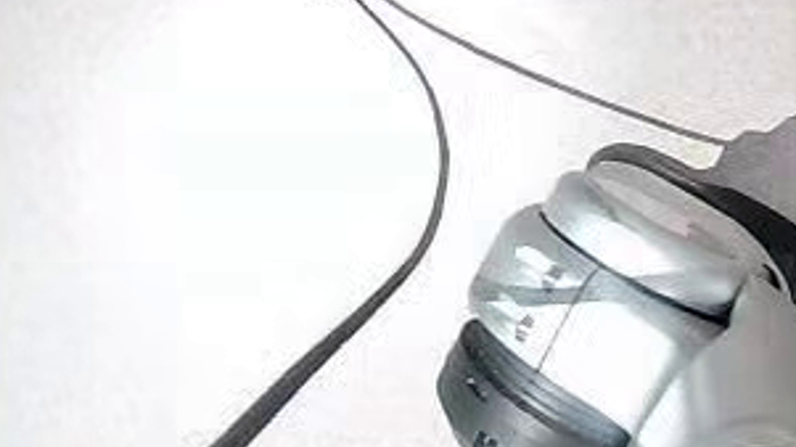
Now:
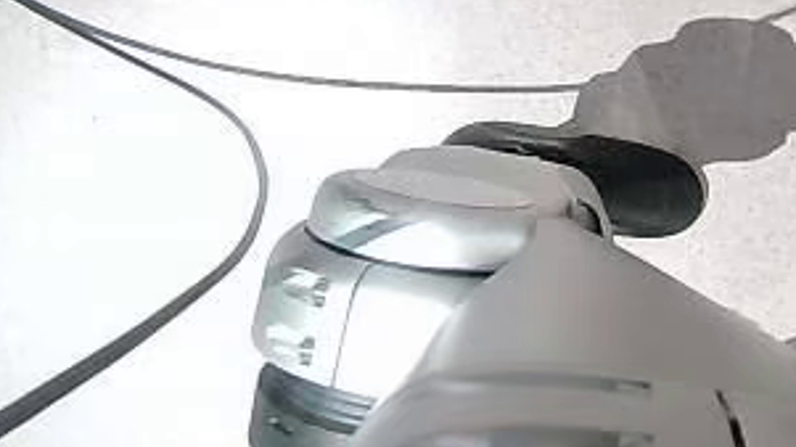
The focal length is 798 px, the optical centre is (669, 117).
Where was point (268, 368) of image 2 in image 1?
[475, 327]
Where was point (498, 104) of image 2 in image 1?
[653, 131]
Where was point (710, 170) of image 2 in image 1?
out of view
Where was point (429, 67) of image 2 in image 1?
[602, 78]
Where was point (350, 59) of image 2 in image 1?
[536, 50]
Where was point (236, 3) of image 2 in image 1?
out of view
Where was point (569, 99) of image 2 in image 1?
[720, 146]
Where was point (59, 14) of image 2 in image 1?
out of view
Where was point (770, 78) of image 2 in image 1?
out of view
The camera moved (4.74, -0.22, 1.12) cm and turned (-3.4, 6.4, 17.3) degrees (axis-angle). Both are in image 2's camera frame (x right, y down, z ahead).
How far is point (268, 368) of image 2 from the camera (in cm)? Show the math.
In image 1: (475, 327)
Lens distortion: small
Without the rotation = (475, 327) rotated by (3.4, -6.4, -17.3) degrees = (449, 345)
Parallax in x = 449 - 268 = 181 px
Pixels from centre = 449 - 669 = -220 px
Depth = (focal length * move right - pixels from centre * move ahead) / parallax = (798 * 4.74 - (-220) * 1.12) / 181 = (3782.52 - (-246.4)) / 181 = 4028.92 / 181 = 22.3 cm
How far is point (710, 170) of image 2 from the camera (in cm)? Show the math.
In image 1: out of view, so can't triangulate
Depth ~ 64.3 cm
